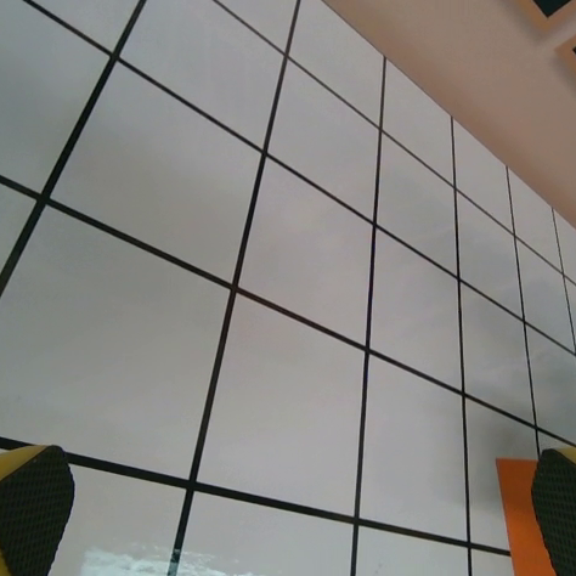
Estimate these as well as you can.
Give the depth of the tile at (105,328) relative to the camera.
20.8 cm
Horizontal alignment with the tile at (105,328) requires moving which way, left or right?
Left
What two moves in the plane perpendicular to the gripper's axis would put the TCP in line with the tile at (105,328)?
8.5 cm to the left and 3.4 cm down
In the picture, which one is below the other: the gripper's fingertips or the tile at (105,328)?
The gripper's fingertips
